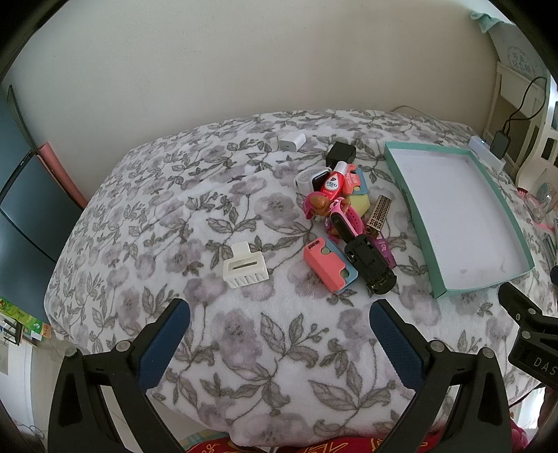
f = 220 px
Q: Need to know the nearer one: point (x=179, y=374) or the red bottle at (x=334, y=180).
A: Point (x=179, y=374) is nearer.
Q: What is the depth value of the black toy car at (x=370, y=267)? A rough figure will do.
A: The black toy car at (x=370, y=267) sits about 22 cm away.
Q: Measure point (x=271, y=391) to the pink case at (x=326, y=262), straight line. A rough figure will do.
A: 16 cm or so.
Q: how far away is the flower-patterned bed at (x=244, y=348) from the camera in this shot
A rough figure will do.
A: The flower-patterned bed at (x=244, y=348) sits about 22 cm away.
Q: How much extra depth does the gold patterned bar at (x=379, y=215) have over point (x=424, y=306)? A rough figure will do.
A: About 6 cm.
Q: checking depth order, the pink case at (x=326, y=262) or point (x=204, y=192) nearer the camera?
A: Should be the pink case at (x=326, y=262).
